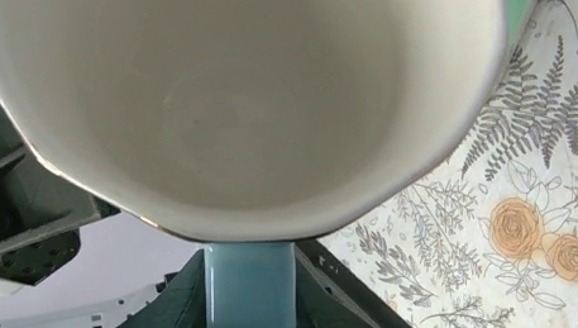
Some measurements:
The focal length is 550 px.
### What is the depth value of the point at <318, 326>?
about 8.9 cm

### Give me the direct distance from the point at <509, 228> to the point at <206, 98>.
about 28.7 cm

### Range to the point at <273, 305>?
about 9.7 cm

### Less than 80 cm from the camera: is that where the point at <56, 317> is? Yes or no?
yes

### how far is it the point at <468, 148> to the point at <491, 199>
about 4.1 cm

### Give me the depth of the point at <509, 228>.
about 36.4 cm

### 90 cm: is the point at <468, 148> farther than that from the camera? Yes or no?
no

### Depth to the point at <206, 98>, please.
about 13.5 cm

